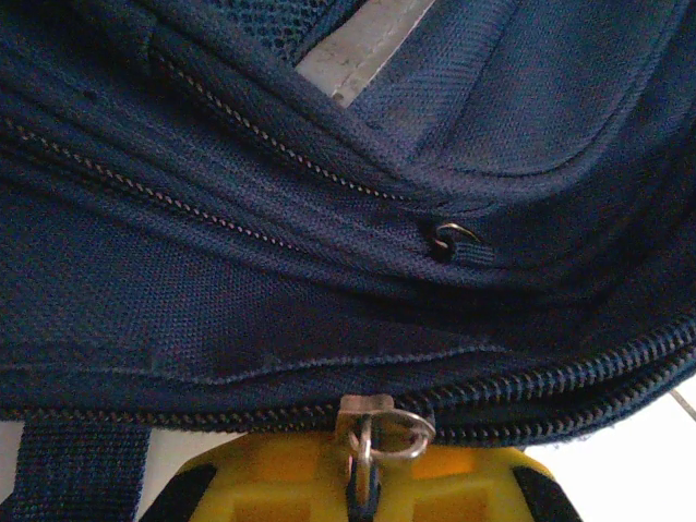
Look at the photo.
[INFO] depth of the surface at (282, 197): 87mm.
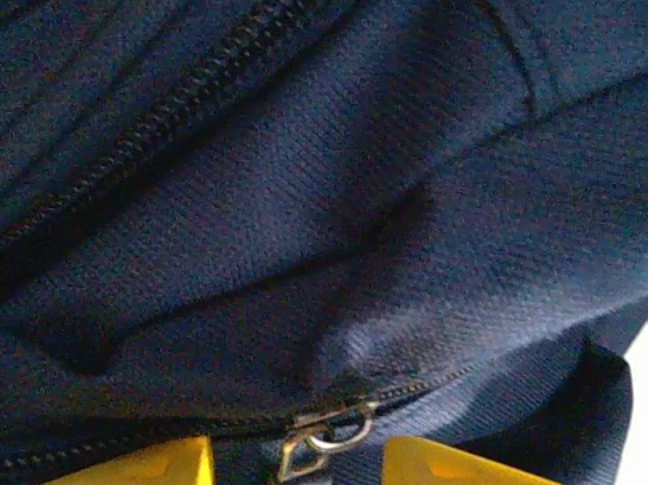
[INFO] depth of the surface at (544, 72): 69mm.
